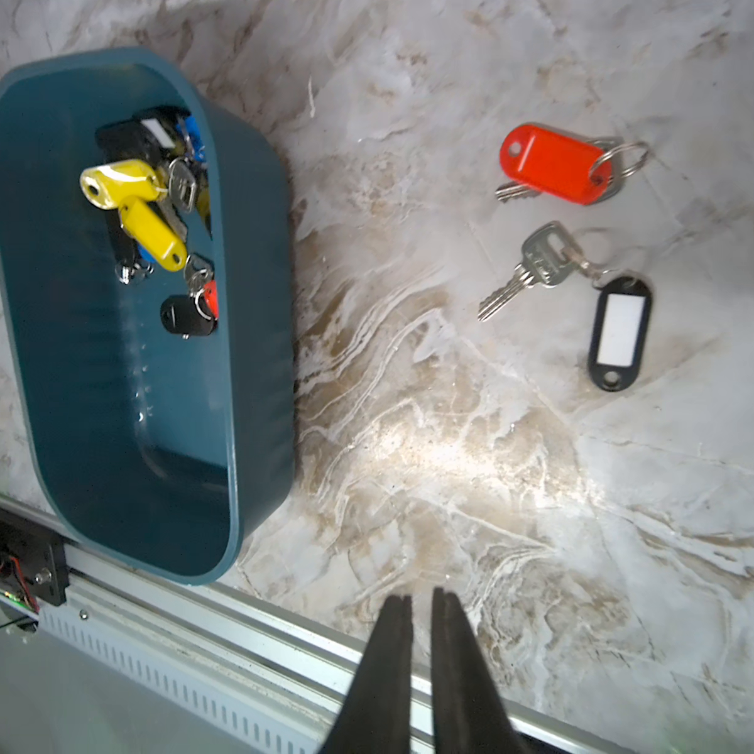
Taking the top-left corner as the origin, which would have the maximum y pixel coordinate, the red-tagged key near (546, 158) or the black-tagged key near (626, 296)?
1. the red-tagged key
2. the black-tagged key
2
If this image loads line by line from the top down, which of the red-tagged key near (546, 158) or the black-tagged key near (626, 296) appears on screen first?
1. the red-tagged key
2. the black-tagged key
1
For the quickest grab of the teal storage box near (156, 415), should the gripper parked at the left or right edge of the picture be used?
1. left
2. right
1
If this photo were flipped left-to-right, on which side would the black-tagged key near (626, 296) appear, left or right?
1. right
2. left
2
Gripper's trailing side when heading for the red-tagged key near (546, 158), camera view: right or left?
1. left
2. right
1
